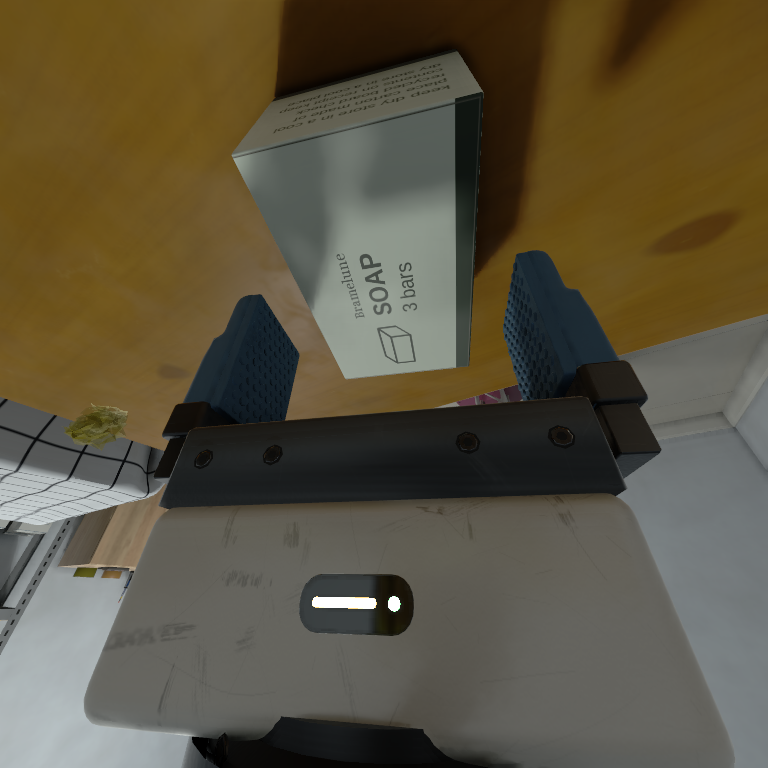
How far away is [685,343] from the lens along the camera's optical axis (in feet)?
4.35

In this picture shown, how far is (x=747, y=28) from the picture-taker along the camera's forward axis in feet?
0.36

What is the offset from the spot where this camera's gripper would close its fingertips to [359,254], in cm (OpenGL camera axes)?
(-1.2, 2.1, 0.8)

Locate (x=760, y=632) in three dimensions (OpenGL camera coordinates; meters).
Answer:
(1.682, -1.110, -1.366)

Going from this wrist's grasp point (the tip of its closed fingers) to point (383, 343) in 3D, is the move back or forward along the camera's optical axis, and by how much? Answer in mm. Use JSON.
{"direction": "forward", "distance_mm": 34}

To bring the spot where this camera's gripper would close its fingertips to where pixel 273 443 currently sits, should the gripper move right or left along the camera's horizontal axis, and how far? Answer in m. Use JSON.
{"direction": "left", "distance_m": 0.028}

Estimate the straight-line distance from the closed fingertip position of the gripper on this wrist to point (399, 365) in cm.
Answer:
5.3

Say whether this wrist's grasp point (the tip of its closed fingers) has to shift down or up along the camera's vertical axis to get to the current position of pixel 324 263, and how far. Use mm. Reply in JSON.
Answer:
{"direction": "up", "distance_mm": 19}

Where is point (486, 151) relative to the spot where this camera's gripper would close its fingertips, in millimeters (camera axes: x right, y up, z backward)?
(46, 78, -14)

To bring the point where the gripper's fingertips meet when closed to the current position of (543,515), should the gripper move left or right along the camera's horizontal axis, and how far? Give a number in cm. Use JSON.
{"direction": "right", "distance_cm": 2.5}

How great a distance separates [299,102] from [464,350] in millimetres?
126

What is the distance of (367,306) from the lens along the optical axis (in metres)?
0.14

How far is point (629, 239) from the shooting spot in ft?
0.57

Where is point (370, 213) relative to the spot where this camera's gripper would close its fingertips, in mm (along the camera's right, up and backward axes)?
(-7, 30, 21)

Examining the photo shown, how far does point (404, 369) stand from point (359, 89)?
121 millimetres

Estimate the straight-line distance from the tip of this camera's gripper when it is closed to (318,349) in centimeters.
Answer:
14.2

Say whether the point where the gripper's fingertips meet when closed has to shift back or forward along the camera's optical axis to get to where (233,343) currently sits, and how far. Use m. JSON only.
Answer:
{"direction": "back", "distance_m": 0.022}

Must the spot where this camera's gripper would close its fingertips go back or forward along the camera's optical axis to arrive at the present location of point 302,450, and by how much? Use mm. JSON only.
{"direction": "back", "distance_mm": 59}

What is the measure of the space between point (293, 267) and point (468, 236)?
0.229 ft

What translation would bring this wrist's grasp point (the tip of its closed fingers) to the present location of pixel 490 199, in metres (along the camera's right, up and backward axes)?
(0.053, 0.066, -0.031)
